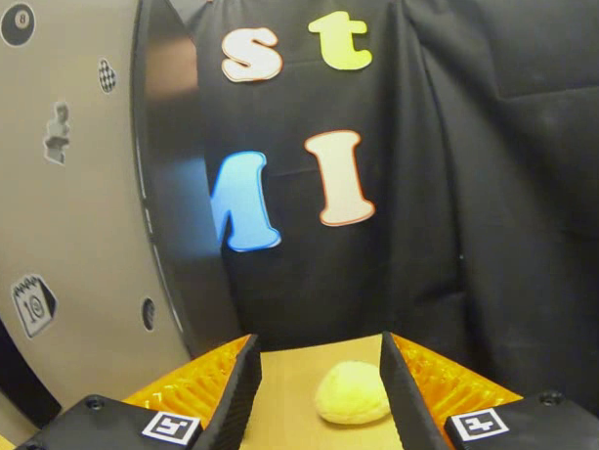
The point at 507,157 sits 22.2 cm from the camera.
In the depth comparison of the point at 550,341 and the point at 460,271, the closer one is the point at 550,341.
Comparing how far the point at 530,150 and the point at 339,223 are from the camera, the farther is the point at 339,223.
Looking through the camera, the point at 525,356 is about 21.4 cm away.
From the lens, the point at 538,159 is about 19.5 cm away.
